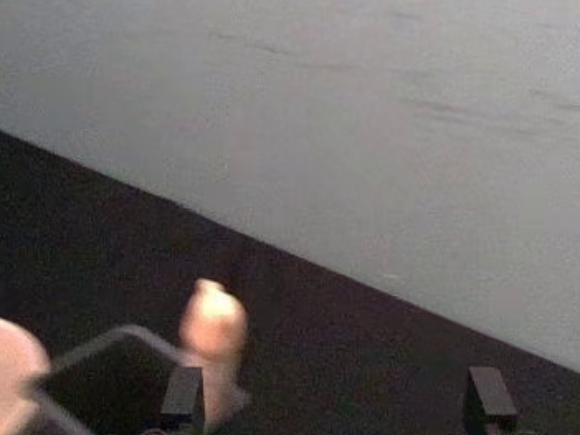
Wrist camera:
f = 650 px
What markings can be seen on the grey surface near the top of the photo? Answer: Faint, darker streaks
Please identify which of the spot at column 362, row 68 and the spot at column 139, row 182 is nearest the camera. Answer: The spot at column 362, row 68
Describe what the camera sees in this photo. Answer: A plain grey surface fills the upper right, and a very dark area fills the lower left, with a slanting edge between them. Near the bottom left there is a blurry dark shape with a pale rim, next to a rounded, skin-coloured form that may be a fingertip. Two dark gripper tips poke in at the bottom edge.
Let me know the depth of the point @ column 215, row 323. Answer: Around 0.206 m
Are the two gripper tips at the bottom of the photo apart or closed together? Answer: They are apart, with a wide gap between them.
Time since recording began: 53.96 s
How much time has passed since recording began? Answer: 53.96 s
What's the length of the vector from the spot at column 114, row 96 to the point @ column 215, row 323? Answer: Around 0.532 m
